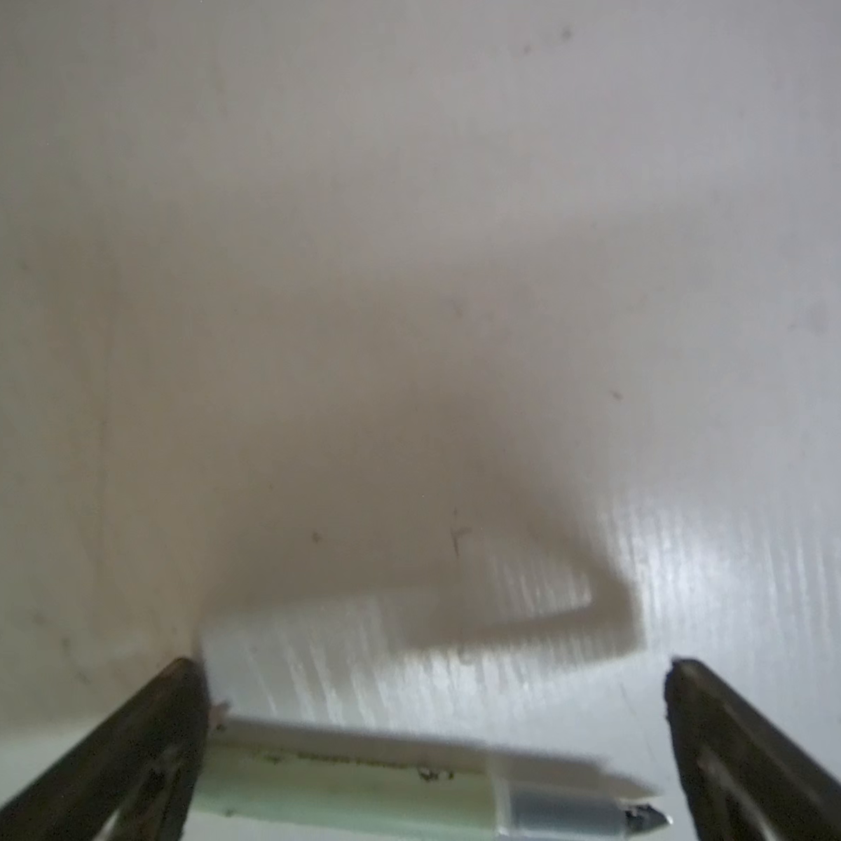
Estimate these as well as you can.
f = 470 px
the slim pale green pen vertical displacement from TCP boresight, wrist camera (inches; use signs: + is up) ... -1.2
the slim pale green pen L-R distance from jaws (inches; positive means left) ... 0.3
